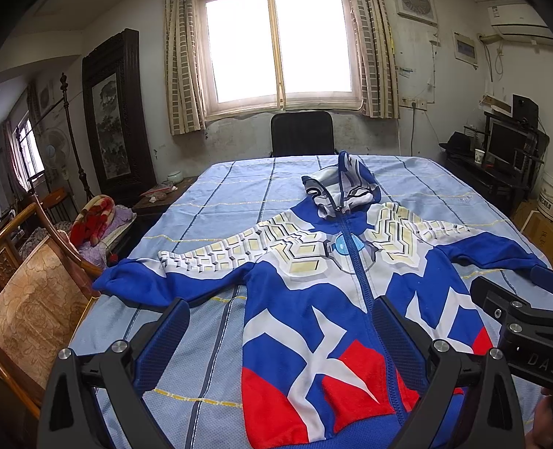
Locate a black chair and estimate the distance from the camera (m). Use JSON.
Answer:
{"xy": [301, 132], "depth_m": 1.445}

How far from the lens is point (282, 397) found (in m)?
0.166

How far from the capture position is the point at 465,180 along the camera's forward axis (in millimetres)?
1087

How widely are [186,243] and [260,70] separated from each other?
1434 millimetres

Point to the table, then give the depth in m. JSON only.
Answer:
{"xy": [236, 190], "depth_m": 0.640}

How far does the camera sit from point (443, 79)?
1.090 m

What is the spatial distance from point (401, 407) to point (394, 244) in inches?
11.01

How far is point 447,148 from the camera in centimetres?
122.5

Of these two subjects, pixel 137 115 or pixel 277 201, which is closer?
pixel 277 201

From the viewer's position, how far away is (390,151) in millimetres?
1466

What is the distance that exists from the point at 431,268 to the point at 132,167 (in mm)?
1897

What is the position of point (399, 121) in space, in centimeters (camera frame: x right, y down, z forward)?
(88.4, -75.8, 134.4)

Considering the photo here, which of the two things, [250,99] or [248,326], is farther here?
[250,99]

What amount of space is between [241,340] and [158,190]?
4.797ft

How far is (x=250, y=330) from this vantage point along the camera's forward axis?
24.0 centimetres

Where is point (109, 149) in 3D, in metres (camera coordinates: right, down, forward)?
(-1.364, -0.633, 1.407)

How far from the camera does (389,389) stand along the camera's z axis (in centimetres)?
15.0

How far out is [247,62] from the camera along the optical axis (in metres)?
1.297

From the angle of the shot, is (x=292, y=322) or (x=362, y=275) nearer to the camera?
(x=292, y=322)

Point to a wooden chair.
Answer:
[30, 297]
